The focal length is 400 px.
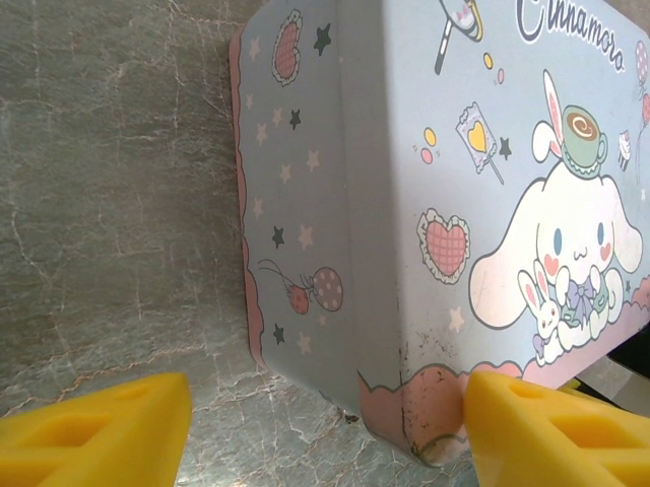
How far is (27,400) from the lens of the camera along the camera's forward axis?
0.338ft

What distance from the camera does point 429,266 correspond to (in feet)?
0.278

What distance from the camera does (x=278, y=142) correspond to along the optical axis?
0.115 metres

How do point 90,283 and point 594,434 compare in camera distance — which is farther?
point 90,283

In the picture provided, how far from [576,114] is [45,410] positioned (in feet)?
0.532

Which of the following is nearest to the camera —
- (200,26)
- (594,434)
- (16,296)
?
(594,434)

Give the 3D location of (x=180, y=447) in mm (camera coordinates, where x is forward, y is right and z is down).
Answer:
(91, -32, 47)

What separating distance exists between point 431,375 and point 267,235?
6.4cm

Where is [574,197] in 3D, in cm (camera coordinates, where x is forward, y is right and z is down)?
(12.9, 8.3, -1.5)

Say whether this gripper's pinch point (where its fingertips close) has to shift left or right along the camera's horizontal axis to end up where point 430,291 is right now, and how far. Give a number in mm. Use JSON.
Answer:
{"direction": "right", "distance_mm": 22}

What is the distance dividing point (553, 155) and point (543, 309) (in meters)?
0.046

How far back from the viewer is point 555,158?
120mm

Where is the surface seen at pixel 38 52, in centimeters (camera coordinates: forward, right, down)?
(10.4, -7.4, -5.0)

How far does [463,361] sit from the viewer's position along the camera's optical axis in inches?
3.62

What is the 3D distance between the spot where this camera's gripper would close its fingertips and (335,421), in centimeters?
8.2

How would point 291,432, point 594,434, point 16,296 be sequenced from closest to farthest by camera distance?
point 594,434, point 16,296, point 291,432

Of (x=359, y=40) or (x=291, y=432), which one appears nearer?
(x=359, y=40)

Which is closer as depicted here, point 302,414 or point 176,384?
point 176,384

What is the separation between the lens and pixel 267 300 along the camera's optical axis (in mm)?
128

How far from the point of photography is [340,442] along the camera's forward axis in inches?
6.58

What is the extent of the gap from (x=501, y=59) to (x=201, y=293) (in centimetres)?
11.0

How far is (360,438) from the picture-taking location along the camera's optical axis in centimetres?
17.4

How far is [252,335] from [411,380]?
0.231ft

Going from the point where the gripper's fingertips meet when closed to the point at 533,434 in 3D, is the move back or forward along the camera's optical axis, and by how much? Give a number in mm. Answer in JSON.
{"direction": "back", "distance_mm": 29}

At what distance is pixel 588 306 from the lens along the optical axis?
136 millimetres

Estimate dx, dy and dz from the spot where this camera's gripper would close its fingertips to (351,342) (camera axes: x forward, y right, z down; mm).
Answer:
(2, 6, -11)

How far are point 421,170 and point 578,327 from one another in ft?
0.297
